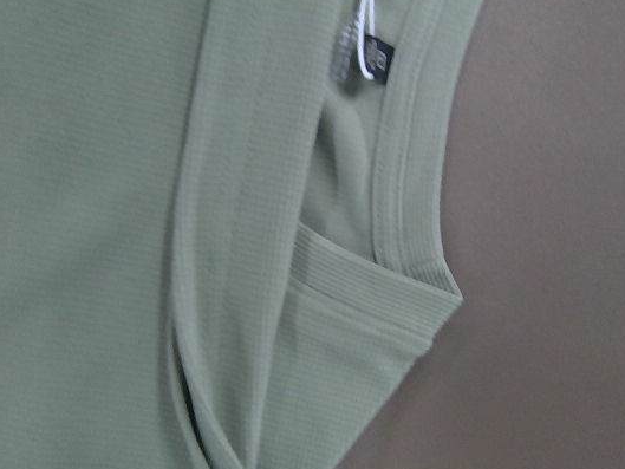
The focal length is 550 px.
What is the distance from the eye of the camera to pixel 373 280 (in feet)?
0.659

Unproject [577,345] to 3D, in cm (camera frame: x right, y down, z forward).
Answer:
(10.8, 4.5, 21.7)

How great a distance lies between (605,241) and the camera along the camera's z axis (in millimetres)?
217

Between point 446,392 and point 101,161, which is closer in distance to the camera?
point 101,161

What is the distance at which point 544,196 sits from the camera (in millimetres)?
212

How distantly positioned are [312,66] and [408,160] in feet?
0.159

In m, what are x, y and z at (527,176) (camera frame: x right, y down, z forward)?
(0.084, -0.023, 0.211)

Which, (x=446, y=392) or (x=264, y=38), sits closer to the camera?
(x=264, y=38)

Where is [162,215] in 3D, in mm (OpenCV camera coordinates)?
(-52, -6, 192)

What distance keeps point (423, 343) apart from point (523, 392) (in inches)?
2.05

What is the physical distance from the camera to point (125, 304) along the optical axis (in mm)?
191

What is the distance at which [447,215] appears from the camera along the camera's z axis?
0.683 feet

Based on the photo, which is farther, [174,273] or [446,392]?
[446,392]

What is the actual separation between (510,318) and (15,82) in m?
0.197

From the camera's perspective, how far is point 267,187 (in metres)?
0.191

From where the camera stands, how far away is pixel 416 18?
202 mm

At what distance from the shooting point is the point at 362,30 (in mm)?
196

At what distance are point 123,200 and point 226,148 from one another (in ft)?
0.129

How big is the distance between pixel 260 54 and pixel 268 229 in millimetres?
60

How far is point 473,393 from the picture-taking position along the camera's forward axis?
0.212 m

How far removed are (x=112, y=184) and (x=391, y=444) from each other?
0.140 meters
